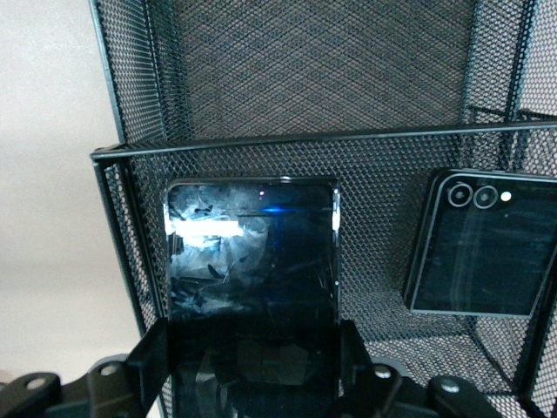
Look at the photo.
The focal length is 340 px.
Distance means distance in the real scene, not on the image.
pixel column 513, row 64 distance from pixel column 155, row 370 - 29.0 cm
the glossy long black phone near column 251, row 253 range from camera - 12.9 cm
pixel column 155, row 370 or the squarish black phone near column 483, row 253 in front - pixel column 155, row 370
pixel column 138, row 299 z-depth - 19.3 cm
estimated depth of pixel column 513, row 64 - 23.5 cm
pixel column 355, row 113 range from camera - 29.3 cm
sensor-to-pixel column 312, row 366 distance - 12.9 cm
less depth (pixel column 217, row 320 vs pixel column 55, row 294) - pixel column 217, row 320
